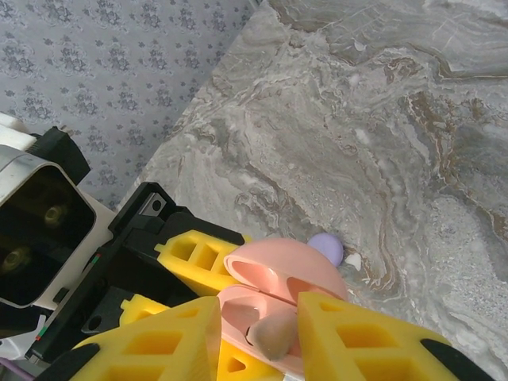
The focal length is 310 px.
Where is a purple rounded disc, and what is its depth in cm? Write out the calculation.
Position in the image: (327, 244)
Edges: (315, 235), (342, 256)
Span in the image = sqrt((342 - 315)^2 + (256 - 235)^2) = 34 px
Real span: about 4.3 cm
Distance from the camera = focal length * real span / span in the image = 310 * 4.3 / 34 = 39.2 cm
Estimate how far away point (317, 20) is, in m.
0.600
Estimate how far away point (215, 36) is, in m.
0.755
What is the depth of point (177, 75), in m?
0.734
